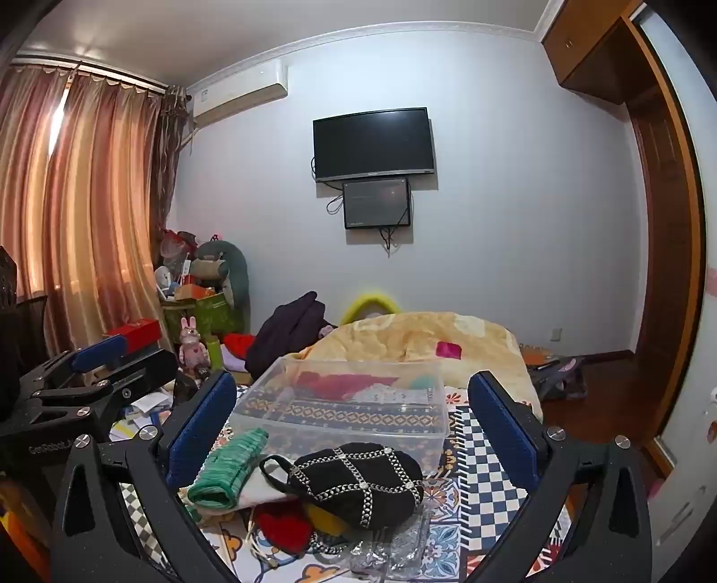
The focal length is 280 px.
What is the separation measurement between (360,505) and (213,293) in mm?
1765

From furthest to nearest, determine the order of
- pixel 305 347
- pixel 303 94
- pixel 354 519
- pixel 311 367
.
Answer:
pixel 303 94, pixel 305 347, pixel 311 367, pixel 354 519

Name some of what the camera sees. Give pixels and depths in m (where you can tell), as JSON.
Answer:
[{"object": "yellow blanket", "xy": [425, 337], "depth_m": 0.890}, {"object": "clear plastic box", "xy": [345, 404]}, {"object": "green knit glove", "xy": [229, 467], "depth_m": 0.219}]

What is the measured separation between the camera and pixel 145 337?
989 mm

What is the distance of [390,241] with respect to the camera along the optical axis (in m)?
1.652

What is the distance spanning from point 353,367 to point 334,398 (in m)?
0.069

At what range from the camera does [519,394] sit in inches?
22.96

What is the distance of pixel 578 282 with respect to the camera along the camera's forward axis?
1394mm

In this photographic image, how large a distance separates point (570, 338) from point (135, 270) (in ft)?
10.022

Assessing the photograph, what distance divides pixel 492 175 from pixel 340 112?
1.046 m

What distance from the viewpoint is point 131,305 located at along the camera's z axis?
143.7 centimetres

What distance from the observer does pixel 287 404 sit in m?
0.429

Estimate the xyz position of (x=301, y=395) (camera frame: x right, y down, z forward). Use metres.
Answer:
(-0.083, 0.166, 0.446)

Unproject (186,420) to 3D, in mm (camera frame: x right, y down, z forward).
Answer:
(-55, 41, 75)

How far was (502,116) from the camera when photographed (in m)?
1.290

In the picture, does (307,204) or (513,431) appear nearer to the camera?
(513,431)

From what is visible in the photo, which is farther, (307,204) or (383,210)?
(307,204)

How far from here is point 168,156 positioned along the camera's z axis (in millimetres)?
1696
